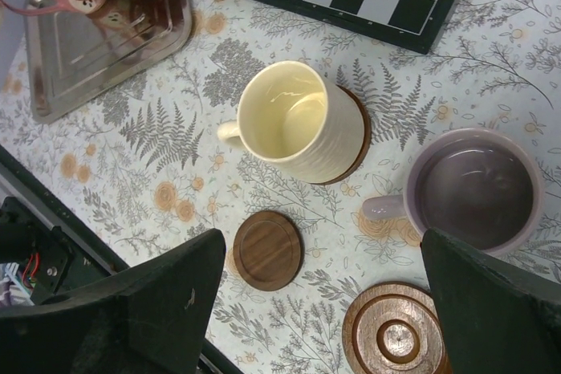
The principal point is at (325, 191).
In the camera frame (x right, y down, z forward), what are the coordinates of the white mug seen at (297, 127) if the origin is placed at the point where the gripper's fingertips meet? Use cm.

-2.9, -8.8, 22.8

